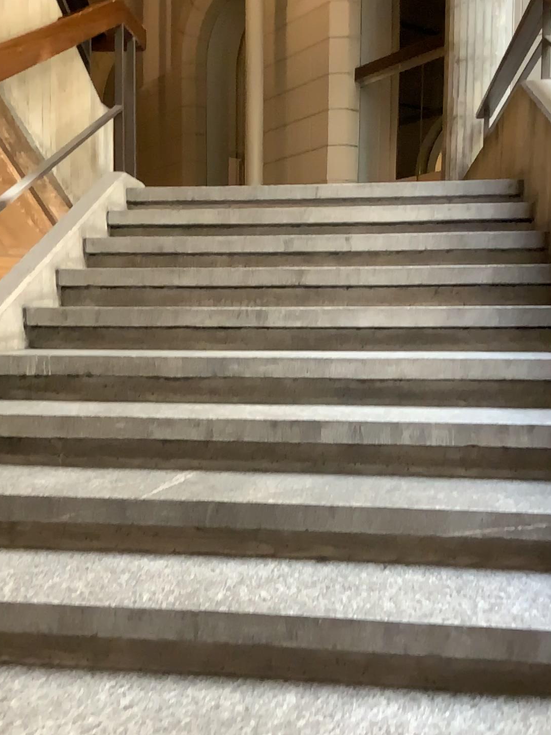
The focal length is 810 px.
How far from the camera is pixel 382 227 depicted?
3.70 meters

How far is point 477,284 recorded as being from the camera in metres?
3.16

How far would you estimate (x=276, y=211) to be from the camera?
389 centimetres

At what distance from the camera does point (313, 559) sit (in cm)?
187

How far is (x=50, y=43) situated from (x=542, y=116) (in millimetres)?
1988

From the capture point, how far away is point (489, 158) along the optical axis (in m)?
4.39

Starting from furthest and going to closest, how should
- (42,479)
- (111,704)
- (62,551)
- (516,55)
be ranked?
(516,55)
(42,479)
(62,551)
(111,704)

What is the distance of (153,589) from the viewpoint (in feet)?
5.60

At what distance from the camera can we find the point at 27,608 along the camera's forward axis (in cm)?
166

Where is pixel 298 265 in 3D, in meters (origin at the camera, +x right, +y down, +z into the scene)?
(0.10, -0.43, 3.43)

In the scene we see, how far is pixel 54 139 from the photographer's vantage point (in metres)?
3.69

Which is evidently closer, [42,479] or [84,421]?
[42,479]

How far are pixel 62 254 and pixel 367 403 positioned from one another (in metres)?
1.65

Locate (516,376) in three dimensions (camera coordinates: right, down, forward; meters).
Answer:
(0.72, 0.03, 2.43)

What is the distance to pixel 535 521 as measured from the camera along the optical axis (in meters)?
1.86

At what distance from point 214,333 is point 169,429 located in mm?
718

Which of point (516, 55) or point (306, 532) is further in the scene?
point (516, 55)

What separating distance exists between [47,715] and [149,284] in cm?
212

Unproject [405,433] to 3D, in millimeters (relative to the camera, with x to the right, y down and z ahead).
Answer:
(359, 182, 2236)

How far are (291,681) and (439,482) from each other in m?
0.70

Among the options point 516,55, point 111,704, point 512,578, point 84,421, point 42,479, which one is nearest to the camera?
point 111,704

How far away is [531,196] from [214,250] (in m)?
1.44
